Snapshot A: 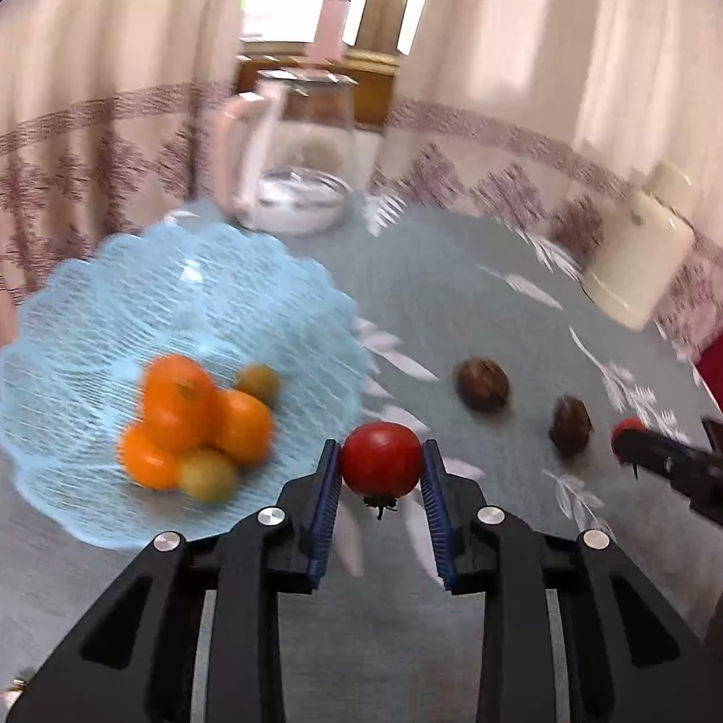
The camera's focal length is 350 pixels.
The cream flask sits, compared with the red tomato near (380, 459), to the right in the photo.
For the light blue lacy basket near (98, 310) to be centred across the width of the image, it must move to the right.
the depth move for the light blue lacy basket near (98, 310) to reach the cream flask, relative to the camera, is farther
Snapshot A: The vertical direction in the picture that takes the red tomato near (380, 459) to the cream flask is up.
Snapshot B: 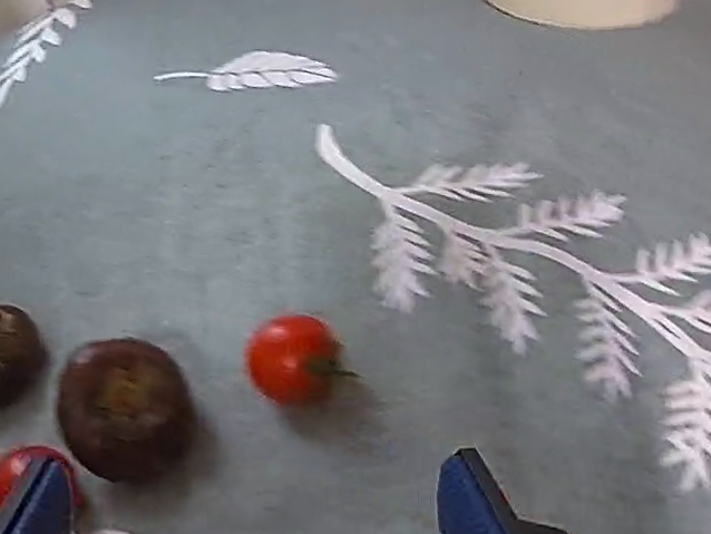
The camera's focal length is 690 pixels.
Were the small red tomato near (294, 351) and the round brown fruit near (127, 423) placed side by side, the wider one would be the round brown fruit.
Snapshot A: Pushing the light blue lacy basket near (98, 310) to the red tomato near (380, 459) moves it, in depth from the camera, closer
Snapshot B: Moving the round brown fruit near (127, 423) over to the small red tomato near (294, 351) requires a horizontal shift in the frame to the right.
